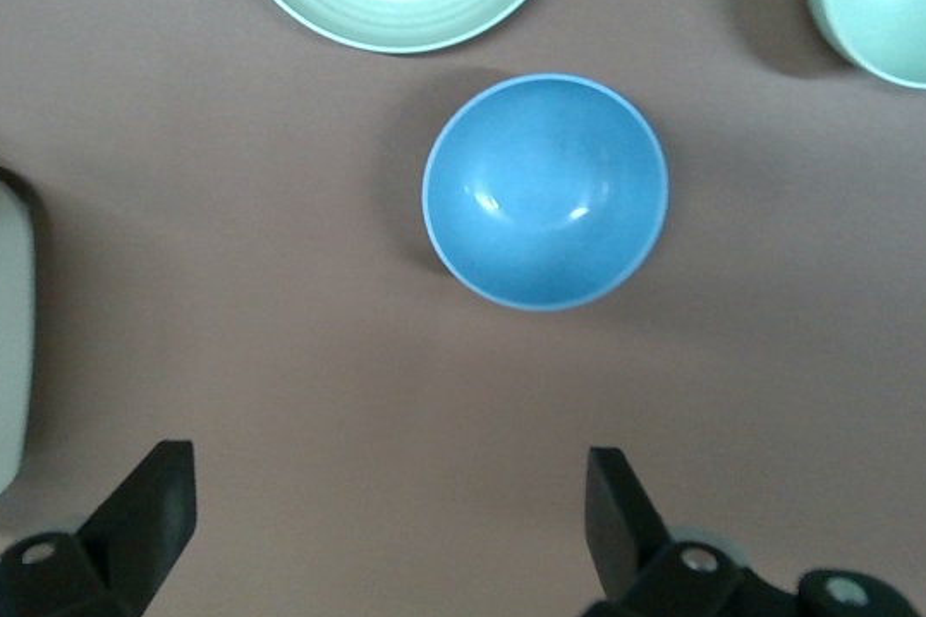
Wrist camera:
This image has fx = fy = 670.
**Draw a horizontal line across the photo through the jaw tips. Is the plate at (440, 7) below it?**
no

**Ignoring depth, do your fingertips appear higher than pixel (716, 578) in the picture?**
yes

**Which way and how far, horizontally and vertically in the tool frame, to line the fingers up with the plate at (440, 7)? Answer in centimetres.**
1.4 right / 17.2 up

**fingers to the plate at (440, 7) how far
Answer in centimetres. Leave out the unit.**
29.6

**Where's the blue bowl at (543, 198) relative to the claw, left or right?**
right

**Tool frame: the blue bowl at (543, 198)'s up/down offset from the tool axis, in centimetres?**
6.0 up

